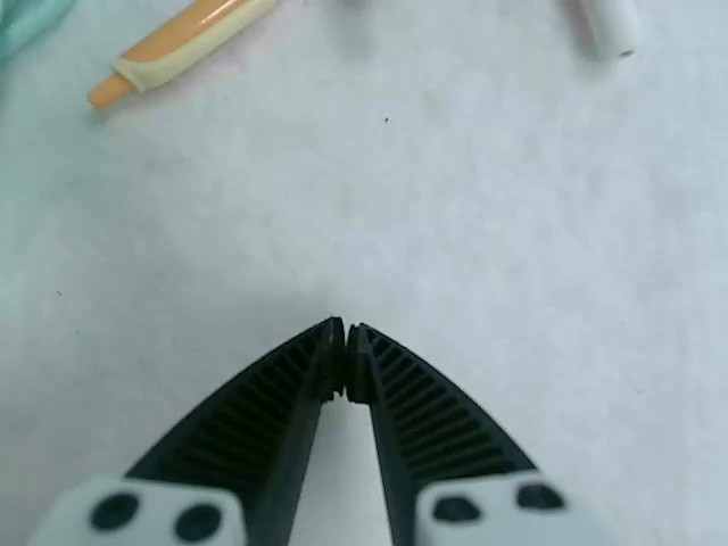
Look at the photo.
[request] How far would I have to move to get from the white stick at <603, 22> to the spot at pixel <69, 460> in a straight line? In cm, please. No need to be exact. Reply in plain English.
[reply] 19 centimeters or so.
[request] How far would I have to move to get from the spot at pixel <242, 395> to the spot at pixel <138, 130> in a straight line? In cm, please. No need to be exact. Reply in plain English.
[reply] 9 centimeters or so.
[request] How far would I have to move to get from the yellow pen at <183, 46> to the spot at pixel <494, 143> in a straight line? In cm, please. No need to be exact. Reply in plain English.
[reply] 9 centimeters or so.
